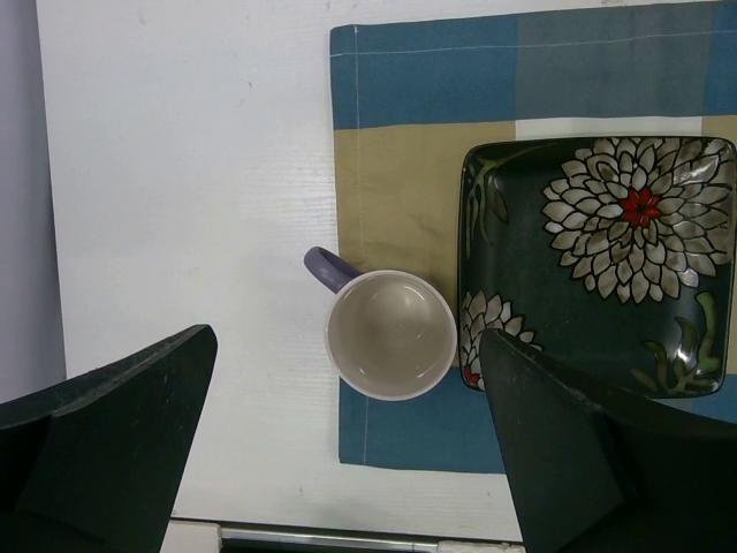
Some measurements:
Input: Estimate the distance from the camera to the purple mug seen at (390, 334).
1. 117 mm
2. 374 mm
3. 209 mm
Output: 2
Input: Estimate the distance from the camera to the dark floral square plate seen at (599, 259).
1. 200 mm
2. 344 mm
3. 592 mm
4. 116 mm
Output: 2
Input: Estimate the distance from the camera to pixel (143, 366).
1. 160 mm
2. 67 mm
3. 247 mm
4. 104 mm
Output: 4
Input: Estimate the distance from the camera to pixel (351, 129).
1. 366 mm
2. 235 mm
Output: 1
Input: Estimate the distance from the camera to pixel (196, 107).
1. 383 mm
2. 1339 mm
3. 581 mm
4. 882 mm
Output: 1
